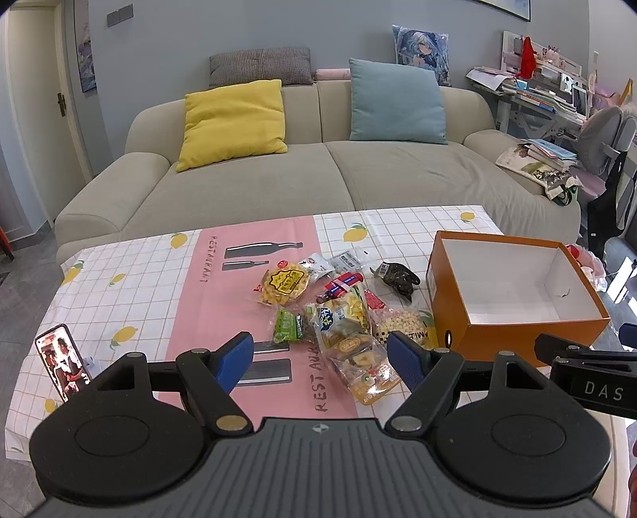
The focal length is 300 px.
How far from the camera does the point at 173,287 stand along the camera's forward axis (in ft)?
1.832

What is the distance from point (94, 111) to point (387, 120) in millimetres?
2638

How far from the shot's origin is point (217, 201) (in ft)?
2.725

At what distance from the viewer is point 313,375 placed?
0.409 meters

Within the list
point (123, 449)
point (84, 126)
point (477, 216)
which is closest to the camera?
point (123, 449)

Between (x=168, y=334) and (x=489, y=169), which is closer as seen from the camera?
(x=168, y=334)

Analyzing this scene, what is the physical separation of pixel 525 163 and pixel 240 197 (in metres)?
1.141

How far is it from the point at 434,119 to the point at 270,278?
1111mm

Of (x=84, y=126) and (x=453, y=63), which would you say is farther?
(x=84, y=126)

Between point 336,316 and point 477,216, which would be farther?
point 477,216

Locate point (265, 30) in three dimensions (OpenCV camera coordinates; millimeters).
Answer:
(-270, -1177, 1114)

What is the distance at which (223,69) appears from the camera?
1.142 metres

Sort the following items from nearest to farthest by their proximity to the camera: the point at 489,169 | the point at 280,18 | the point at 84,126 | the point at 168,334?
the point at 168,334, the point at 489,169, the point at 280,18, the point at 84,126

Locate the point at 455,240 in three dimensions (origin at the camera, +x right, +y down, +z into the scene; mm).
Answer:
(241, -47, 485)

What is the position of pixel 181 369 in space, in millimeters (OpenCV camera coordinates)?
(-44, 33, 83)

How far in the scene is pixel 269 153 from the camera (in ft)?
3.513

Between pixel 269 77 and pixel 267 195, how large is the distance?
749 millimetres

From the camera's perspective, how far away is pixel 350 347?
14.89 inches

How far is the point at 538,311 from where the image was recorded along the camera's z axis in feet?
1.539

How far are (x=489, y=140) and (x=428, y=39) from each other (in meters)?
0.621

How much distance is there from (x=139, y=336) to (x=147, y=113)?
1255 millimetres

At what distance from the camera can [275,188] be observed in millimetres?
863

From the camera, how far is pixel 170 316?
0.500 m
